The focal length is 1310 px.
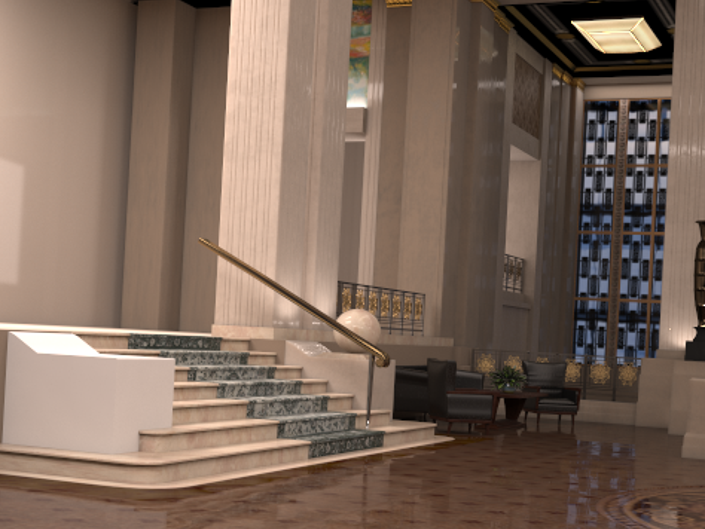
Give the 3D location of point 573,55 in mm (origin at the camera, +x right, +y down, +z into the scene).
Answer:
(4117, -3897, 24958)

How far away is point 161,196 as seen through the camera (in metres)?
21.1

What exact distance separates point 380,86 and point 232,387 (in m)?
9.97

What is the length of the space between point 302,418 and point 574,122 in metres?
16.0

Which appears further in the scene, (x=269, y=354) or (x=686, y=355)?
(x=686, y=355)

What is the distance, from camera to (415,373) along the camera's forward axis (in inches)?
632

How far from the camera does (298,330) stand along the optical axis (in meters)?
14.4

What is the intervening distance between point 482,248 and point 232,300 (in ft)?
25.2

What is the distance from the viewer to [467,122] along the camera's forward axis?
20015 mm

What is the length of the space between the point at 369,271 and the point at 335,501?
12.3m

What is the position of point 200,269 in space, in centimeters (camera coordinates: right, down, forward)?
(-252, 9, 2154)

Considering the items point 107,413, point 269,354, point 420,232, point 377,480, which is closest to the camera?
point 107,413

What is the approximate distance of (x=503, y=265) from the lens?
2229 centimetres

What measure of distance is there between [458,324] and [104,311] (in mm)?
5777

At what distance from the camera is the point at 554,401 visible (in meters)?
17.8

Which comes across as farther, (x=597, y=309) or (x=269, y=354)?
(x=597, y=309)

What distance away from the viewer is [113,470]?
28.1ft

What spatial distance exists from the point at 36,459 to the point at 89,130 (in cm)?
1249

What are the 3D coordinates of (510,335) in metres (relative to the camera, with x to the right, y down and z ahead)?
(2.78, 1.25, 23.25)

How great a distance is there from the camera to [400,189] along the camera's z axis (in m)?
20.3

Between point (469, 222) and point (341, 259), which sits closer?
point (469, 222)

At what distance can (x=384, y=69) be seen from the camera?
20.6m

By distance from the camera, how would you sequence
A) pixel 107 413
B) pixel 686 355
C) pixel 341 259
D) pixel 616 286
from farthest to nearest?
pixel 341 259 → pixel 616 286 → pixel 686 355 → pixel 107 413
